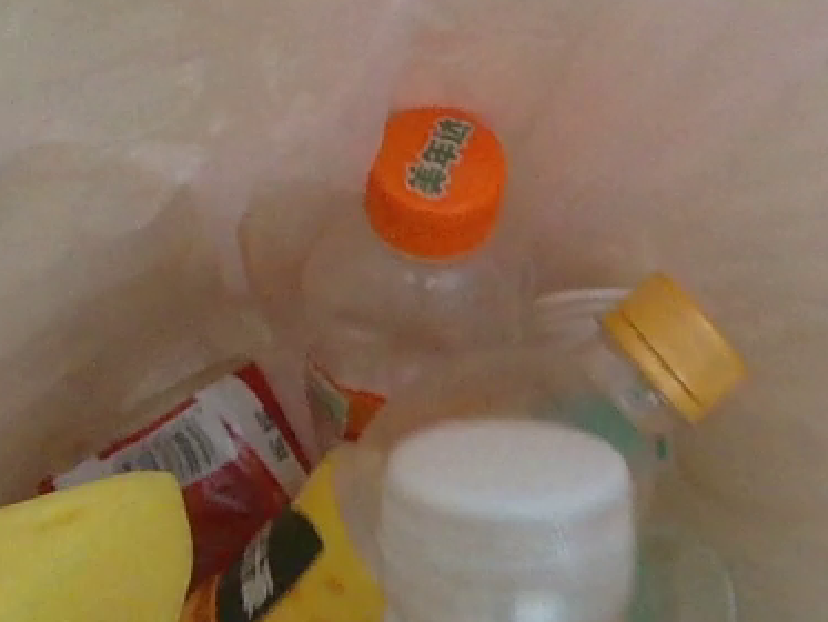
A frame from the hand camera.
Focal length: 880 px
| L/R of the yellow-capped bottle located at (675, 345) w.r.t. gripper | Right. |
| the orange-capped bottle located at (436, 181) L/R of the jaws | Left. |
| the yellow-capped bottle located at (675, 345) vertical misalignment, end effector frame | 3.9 cm down. |
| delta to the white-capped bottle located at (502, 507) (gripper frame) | 0.3 cm to the left, 2.4 cm down, 2.5 cm forward. |
